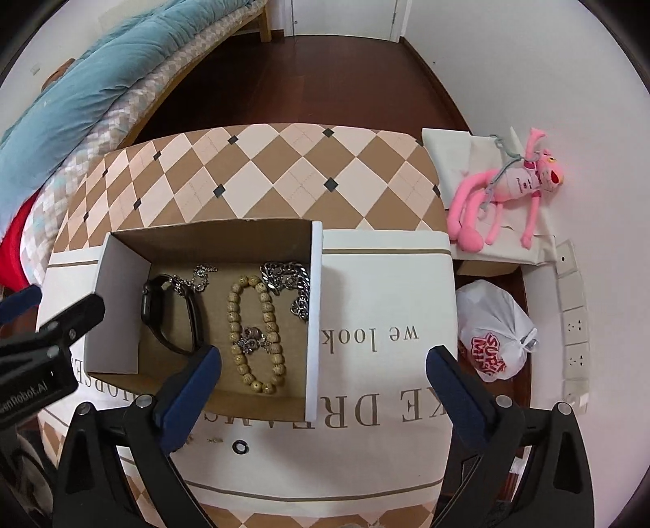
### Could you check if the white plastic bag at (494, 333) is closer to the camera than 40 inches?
Yes

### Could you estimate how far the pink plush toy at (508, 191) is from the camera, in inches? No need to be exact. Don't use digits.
Twenty inches

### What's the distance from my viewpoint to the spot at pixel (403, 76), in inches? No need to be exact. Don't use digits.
Forty-three inches

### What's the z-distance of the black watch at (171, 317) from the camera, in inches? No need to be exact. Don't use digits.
Eight inches

